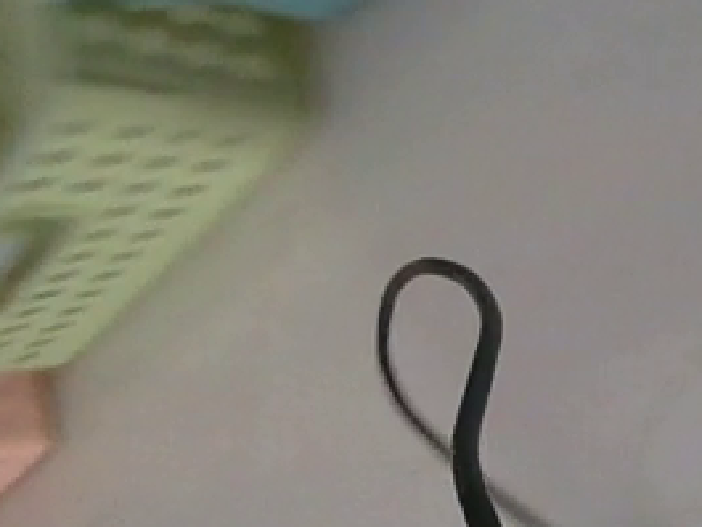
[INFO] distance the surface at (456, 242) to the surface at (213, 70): 8.5 cm.
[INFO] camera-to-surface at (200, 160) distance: 31.8 cm.
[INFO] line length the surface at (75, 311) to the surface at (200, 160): 10.6 cm.
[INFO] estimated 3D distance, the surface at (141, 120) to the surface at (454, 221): 8.6 cm.
